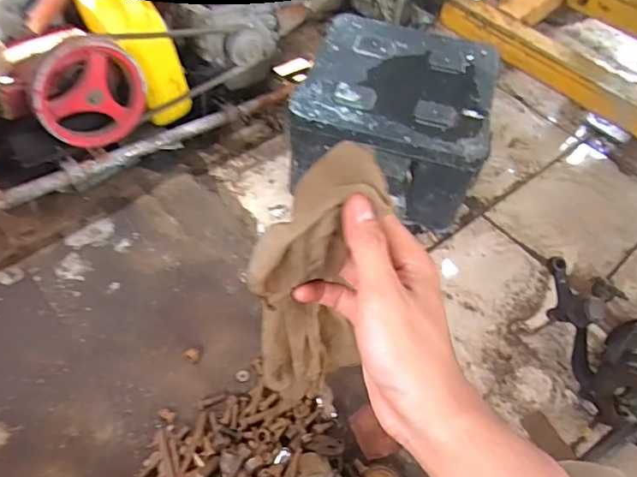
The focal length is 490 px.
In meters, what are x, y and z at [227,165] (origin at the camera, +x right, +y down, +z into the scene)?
(-0.205, -0.163, 1.109)

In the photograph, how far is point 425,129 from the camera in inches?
34.73

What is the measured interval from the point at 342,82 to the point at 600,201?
636 mm

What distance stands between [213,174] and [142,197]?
0.529 feet

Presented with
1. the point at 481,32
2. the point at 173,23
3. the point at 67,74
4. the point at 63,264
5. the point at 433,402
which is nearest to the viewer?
the point at 433,402

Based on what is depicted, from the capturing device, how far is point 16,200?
2.773 ft

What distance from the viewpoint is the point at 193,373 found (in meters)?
0.804

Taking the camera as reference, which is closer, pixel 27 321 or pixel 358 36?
pixel 27 321

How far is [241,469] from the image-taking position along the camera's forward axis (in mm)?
676

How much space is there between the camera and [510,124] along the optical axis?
47.83 inches

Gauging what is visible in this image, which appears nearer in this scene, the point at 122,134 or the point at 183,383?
the point at 183,383

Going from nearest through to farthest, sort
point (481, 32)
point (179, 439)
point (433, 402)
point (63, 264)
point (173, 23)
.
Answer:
point (433, 402) → point (179, 439) → point (63, 264) → point (173, 23) → point (481, 32)

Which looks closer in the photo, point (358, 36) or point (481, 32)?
point (358, 36)

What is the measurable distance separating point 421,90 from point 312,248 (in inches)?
29.69

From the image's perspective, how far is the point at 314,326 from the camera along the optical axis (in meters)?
0.371

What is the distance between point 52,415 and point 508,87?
1260mm

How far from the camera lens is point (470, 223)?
105.3 cm

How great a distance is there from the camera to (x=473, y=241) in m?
1.017

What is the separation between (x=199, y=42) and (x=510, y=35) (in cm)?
71.0

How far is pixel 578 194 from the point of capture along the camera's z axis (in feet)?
3.586

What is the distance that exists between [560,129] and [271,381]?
3.666ft

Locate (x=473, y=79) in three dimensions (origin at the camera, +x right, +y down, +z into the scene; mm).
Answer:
(303, -312, 965)

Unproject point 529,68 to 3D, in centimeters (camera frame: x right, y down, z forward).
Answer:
(49.2, -39.7, 114.9)
